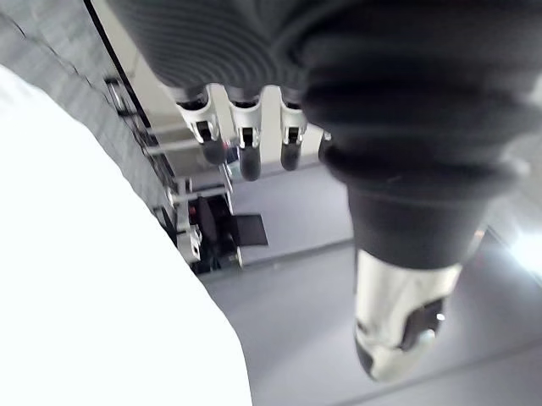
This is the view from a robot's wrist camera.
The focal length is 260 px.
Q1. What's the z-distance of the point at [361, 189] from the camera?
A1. 6.3 centimeters

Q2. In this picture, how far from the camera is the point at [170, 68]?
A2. 7.6 centimeters

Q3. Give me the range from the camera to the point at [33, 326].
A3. 12.6 centimeters

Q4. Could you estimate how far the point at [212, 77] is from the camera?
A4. 7.4 centimeters

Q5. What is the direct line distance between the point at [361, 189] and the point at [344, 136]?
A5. 1.4 centimeters

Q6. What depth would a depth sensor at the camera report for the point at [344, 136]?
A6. 5.9 centimeters

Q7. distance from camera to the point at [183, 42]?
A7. 6.3 centimeters

